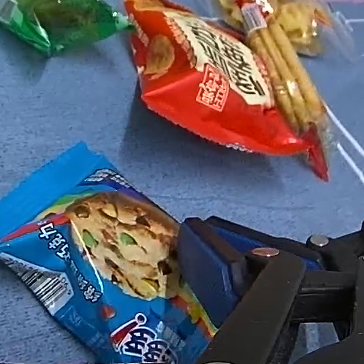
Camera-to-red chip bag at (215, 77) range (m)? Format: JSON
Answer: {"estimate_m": 0.208}
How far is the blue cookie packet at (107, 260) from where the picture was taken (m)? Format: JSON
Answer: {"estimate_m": 0.146}
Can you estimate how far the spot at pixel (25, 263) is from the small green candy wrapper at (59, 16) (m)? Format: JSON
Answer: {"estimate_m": 0.118}
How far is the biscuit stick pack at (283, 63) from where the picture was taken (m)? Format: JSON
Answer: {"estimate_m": 0.267}
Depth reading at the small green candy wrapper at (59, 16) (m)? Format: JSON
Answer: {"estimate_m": 0.209}
